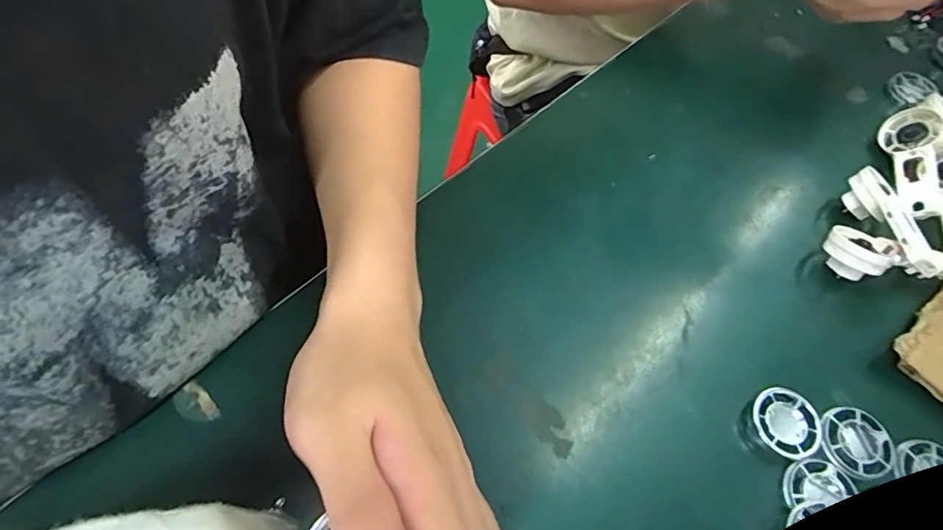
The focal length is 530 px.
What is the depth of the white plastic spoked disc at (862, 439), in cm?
29.9
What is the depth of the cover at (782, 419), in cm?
30.0
